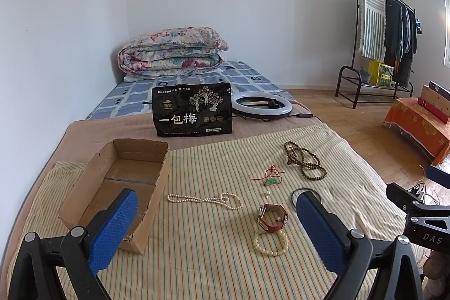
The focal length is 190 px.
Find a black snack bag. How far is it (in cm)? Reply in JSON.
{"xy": [192, 111], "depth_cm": 56.2}
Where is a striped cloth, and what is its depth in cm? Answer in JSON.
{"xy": [214, 268], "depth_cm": 25.1}
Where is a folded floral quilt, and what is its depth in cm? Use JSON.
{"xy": [172, 51], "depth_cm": 117.0}
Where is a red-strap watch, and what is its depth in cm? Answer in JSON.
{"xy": [273, 217], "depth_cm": 33.1}
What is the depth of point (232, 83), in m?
1.059
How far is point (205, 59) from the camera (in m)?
1.250
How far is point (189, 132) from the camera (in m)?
0.575
